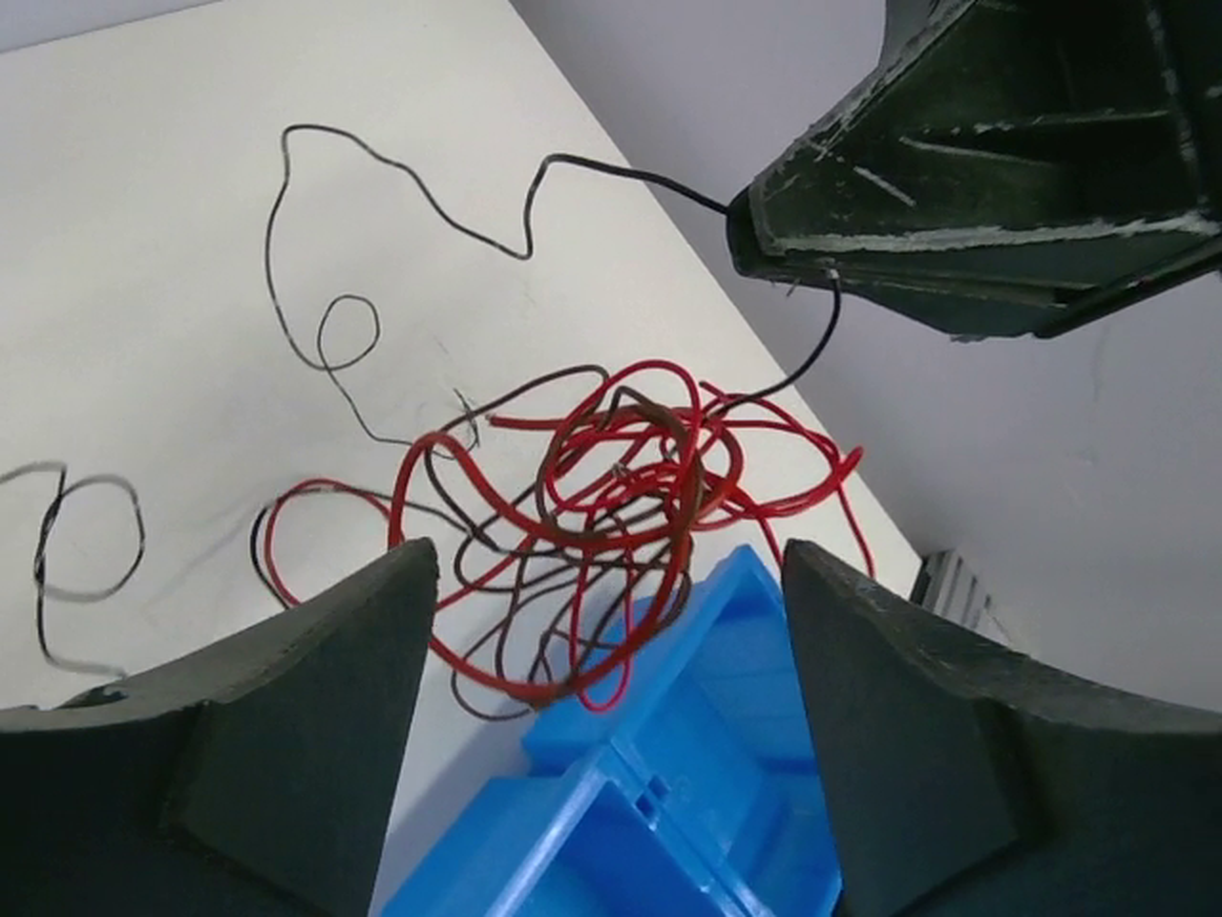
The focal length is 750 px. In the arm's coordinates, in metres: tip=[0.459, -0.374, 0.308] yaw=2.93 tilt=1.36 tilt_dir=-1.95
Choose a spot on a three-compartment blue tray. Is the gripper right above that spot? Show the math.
Three-compartment blue tray: at (669, 803)
Going straight down, the gripper lands at: (244, 695)
Gap right in the image ≈ 0.171 m
Gap up in the image ≈ -0.046 m
Image right, in the arm's axes = (cos(yaw), sin(yaw)) = (cos(2.93), sin(2.93)) = (-0.978, 0.210)
Image up, in the arm's axes = (-sin(yaw), cos(yaw)) = (-0.210, -0.978)
Move = gap right × image right + gap up × image up = 0.171 × (-0.978, 0.210) + (-0.046) × (-0.210, -0.978) = (-0.158, 0.081) m
Goal = tip + move = (0.459, -0.374) + (-0.158, 0.081) = (0.301, -0.293) m
Distance to move = √((-0.158)² + 0.081²) = 0.178 m
Lined up (within 0.02 m)? 0.178 ≥ 0.02, so no
